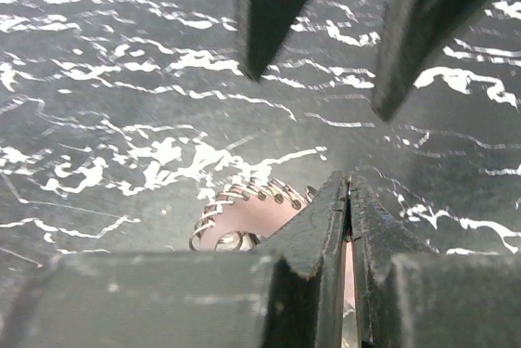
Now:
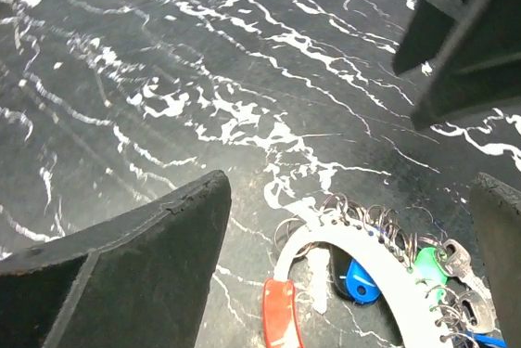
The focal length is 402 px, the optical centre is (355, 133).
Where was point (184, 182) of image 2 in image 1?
[120, 246]
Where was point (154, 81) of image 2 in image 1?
[64, 159]
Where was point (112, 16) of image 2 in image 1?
[5, 114]
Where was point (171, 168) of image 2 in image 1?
[105, 236]
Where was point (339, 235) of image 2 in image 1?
hidden
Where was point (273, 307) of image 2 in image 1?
hidden
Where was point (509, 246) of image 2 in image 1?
on the gripper
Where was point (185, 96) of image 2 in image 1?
[100, 160]
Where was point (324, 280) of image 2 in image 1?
hidden
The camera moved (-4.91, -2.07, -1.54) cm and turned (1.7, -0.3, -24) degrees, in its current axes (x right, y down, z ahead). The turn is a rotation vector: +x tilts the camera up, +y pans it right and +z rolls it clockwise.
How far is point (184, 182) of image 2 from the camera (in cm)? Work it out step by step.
In image 1: (120, 246)
Lens distortion: small
Without the rotation = (120, 246) rotated by (-1.7, 0.3, 24) degrees = (93, 153)
Shift in x = 93 − 184 = -91 px
Pixels from centre = 93 − 355 = -262 px
Depth = (focal length × move right − pixels from centre × move ahead) ÷ shift = (402 × (-4.91) − (-262) × (-1.54)) ÷ (-91) = (-1973.82 − 403.48) ÷ (-91) = -2377.3 ÷ (-91) = 26.1 cm
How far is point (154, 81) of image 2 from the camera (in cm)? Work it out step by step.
In image 1: (64, 159)
Lens distortion: small
Without the rotation = (64, 159) rotated by (-1.7, 0.3, 24) degrees = (80, 51)
Shift in x = 80 − 154 = -74 px
Pixels from centre = 80 − 355 = -275 px
Depth = (focal length × move right − pixels from centre × move ahead) ÷ shift = (402 × (-4.91) − (-275) × (-1.54)) ÷ (-74) = (-1973.82 − 423.5) ÷ (-74) = -2397.32 ÷ (-74) = 32.4 cm
